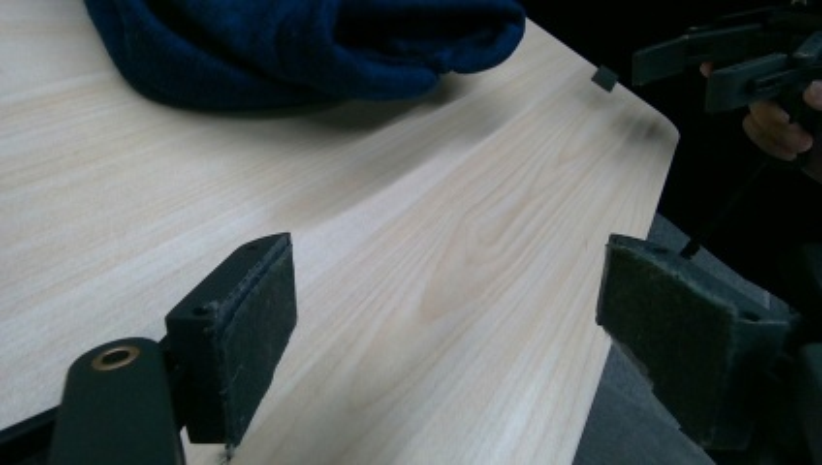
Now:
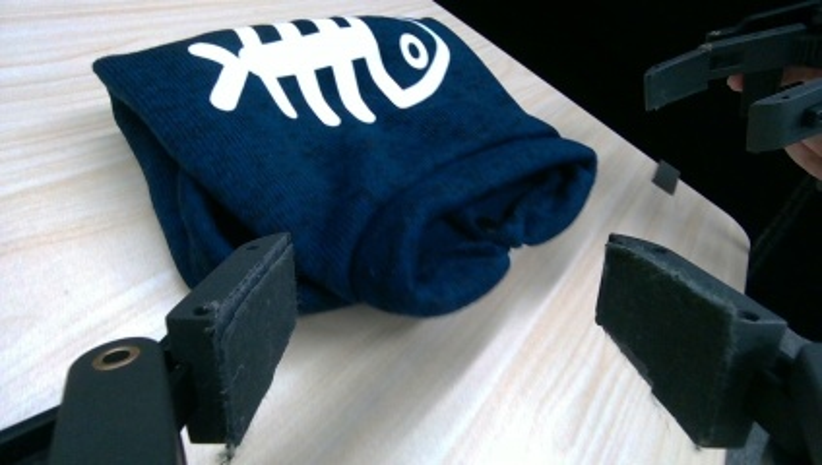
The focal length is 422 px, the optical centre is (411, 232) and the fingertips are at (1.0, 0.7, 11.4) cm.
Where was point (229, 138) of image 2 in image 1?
out of view
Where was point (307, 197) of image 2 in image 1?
out of view
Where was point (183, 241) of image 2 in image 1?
[119, 38]
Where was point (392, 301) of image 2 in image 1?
[314, 61]
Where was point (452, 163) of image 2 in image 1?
out of view
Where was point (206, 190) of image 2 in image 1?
out of view
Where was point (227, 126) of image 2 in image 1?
out of view
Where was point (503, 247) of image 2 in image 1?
[431, 70]
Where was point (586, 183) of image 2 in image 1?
[514, 34]
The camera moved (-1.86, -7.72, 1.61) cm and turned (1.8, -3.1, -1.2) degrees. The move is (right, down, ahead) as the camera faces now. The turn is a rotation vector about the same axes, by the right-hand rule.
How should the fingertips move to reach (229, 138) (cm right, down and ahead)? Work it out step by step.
In image 1: out of view, so can't triangulate
Depth ≈ 15.0 cm
Right of the camera = (x − centre x) × depth ÷ focal length = (229 − 411) × 15.0 ÷ 422 = -6.5 cm
Down from the camera = (y − centre y) × depth ÷ focal length = (138 − 232) × 15.0 ÷ 422 = -3.3 cm
From the fingertips = (right, down, depth) − fingertips = (-6.5, -3.3, 15.0) − (1.0, 0.7, 11.4) = (-7.5, -4.0, 3.6) cm
Between the fingers? no
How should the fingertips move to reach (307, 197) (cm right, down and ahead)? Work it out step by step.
In image 1: out of view, so can't triangulate
Depth ≈ 15.2 cm
Right of the camera = (x − centre x) × depth ÷ focal length = (307 − 411) × 15.2 ÷ 422 = -3.7 cm
Down from the camera = (y − centre y) × depth ÷ focal length = (197 − 232) × 15.2 ÷ 422 = -1.3 cm
From the fingertips = (right, down, depth) − fingertips = (-3.7, -1.3, 15.2) − (1.0, 0.7, 11.4) = (-4.7, -2.0, 3.8) cm
Between the fingers? no
